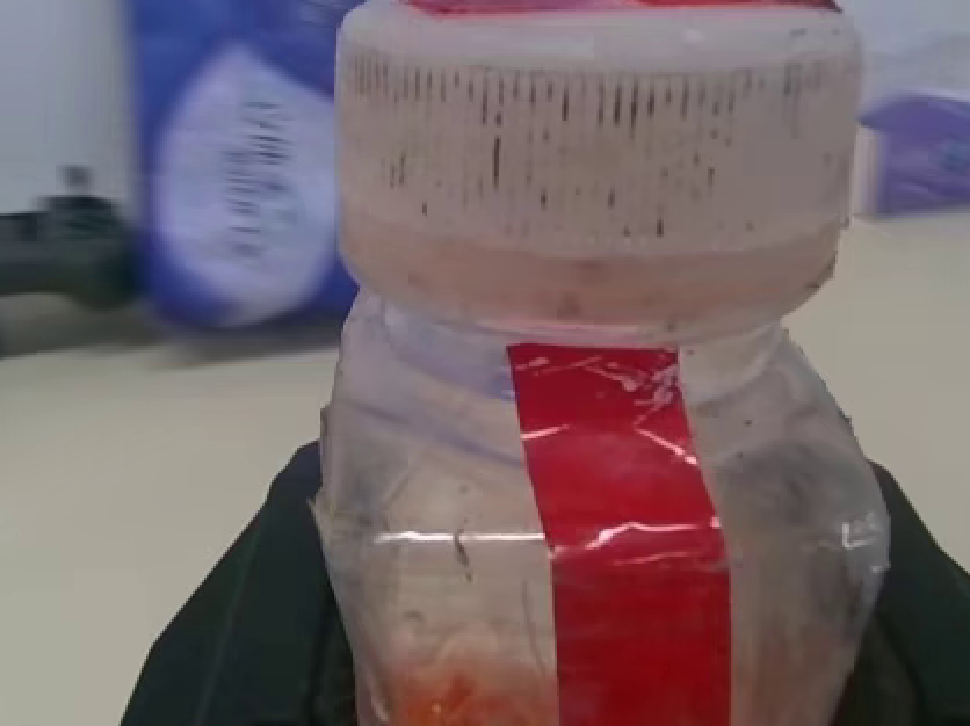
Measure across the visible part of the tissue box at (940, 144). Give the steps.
True span ≈ 7.3 cm
Edge pixels: (940, 98), (940, 207)
Span in the image = 207 - 98 = 109 px
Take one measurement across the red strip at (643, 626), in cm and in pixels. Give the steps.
True span ≈ 1.1 cm
Edge pixels: (557, 635), (730, 617)
Span in the image = √((730 - 557)² + (635 - 617)²) = 174 px
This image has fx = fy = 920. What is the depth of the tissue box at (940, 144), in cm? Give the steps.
Distance from the camera = focal length · true span / span in the image = 920 · 7.3 / 109 = 61.6 cm
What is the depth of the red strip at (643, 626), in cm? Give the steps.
Distance from the camera = focal length · true span / span in the image = 920 · 1.1 / 174 = 5.8 cm
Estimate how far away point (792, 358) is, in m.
0.072
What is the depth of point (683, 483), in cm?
6.1
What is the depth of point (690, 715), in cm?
6.1
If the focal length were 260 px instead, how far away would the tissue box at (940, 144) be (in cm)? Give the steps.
Distance from the camera = focal length · true span / span in the image = 260 · 7.3 / 109 = 17.4 cm
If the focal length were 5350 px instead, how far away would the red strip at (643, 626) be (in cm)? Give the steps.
Distance from the camera = focal length · true span / span in the image = 5350 · 1.1 / 174 = 33.8 cm
